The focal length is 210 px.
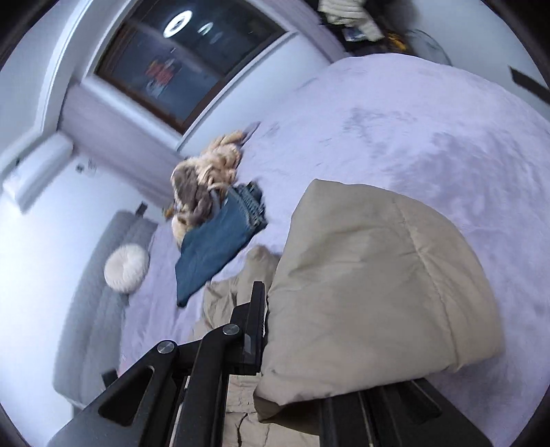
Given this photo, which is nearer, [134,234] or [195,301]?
[195,301]

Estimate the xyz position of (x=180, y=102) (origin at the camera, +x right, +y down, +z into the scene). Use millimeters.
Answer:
(-822, -1237, 1577)

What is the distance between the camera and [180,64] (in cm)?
128.2

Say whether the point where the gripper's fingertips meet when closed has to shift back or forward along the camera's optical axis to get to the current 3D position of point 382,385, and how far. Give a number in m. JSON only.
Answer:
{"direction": "back", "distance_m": 0.083}

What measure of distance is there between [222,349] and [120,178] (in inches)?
99.09

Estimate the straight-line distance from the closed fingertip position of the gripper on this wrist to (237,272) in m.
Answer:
0.40

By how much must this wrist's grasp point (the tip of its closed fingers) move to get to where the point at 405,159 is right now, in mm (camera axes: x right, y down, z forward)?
(235, -167, 164)

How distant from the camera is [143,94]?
4.684 feet

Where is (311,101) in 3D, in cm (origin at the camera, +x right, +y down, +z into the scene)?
(17.7, -55.6, 74.3)

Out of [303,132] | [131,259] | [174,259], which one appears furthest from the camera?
[131,259]

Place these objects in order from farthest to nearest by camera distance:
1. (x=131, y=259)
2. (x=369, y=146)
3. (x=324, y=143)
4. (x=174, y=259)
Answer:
(x=131, y=259) → (x=174, y=259) → (x=324, y=143) → (x=369, y=146)

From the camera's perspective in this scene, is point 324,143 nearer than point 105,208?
Yes

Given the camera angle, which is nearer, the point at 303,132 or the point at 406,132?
the point at 406,132

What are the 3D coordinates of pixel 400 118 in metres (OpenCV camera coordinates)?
(0.287, -0.252, 0.341)

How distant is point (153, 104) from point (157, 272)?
5.282ft

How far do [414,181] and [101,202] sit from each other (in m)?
2.26

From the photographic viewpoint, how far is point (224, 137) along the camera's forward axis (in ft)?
3.64

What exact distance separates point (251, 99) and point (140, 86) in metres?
1.14

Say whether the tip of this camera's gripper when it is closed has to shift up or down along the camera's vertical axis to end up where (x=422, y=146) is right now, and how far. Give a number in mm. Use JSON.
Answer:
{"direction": "up", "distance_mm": 188}

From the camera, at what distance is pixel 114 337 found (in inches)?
39.42

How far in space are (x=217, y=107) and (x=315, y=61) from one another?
0.88 m

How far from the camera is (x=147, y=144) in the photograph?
5.216 ft

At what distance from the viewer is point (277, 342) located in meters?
0.07

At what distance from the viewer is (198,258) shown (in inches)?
26.68

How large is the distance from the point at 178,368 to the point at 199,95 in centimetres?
206.3

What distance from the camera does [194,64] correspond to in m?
1.30

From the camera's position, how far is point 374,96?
17.46 inches
